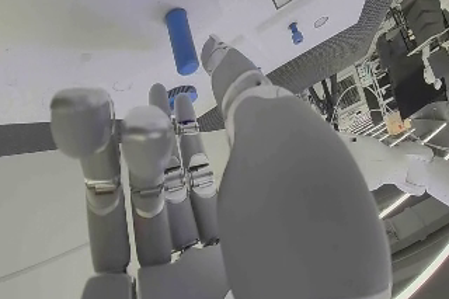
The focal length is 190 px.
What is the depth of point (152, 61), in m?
0.18
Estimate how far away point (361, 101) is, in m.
2.05
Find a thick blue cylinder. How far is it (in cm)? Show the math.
Position in the image: (185, 58)
Edge pixels: (173, 8), (190, 74)
Apparent size = sqrt((190 - 173)**2 + (74 - 8)**2) = 68 px
Real size ~ 4.5 cm
Depth = focal length * real size / apparent size = 190 * 4.5 / 68 = 12.6 cm
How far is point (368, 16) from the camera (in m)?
0.28
